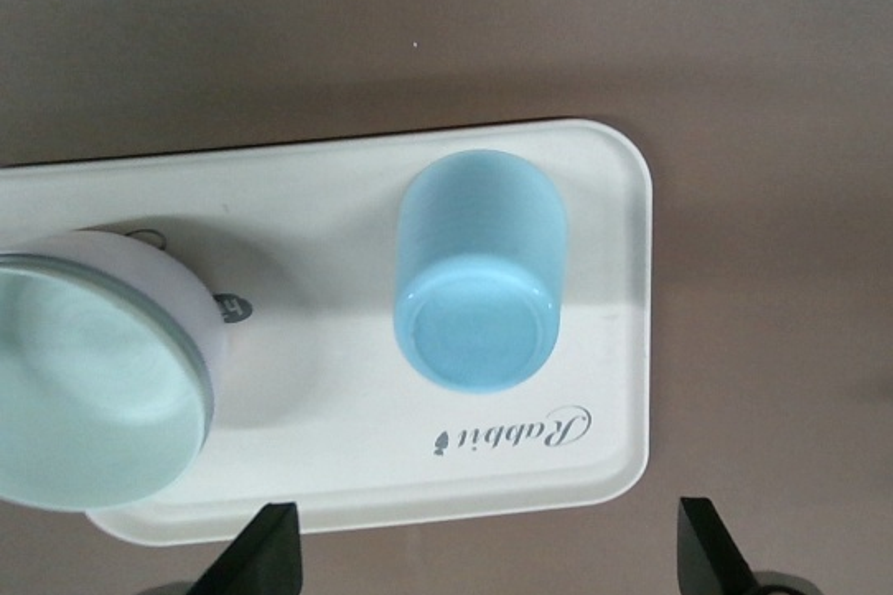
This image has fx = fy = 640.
Image-frame vertical shift to point the jaws at the light blue cup near (x=481, y=215): up
axial distance tip to the light blue cup near (x=481, y=215) (centimeters): 6.1
L/R offset from the jaws to the light blue cup near (x=481, y=215) (centimeters; positive means right): -0.7
